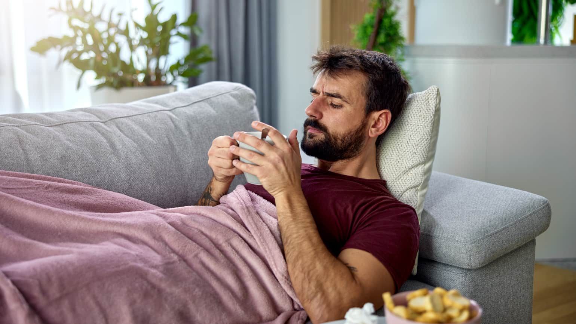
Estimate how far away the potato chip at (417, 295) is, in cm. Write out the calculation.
Endpoints: (406, 297), (428, 290)
True size ~ 3.3 cm
Size in pixels = sqrt((428 - 406)**2 + (297 - 290)**2) = 23 px
Focal length ~ 570 px
Depth = focal length * true size / size in pixels = 570 * 3.3 / 23 = 81.8 cm
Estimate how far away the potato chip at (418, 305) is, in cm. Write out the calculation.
Endpoints: (407, 305), (429, 305)
True size ~ 3.0 cm
Size in pixels = 429 - 407 = 22 px
Depth = focal length * true size / size in pixels = 570 * 3.0 / 22 = 77.7 cm
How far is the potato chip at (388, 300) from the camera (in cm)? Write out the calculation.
Endpoints: (385, 292), (391, 311)
True size ~ 2.9 cm
Size in pixels = sqrt((391 - 385)**2 + (311 - 292)**2) = 20 px
Depth = focal length * true size / size in pixels = 570 * 2.9 / 20 = 82.7 cm
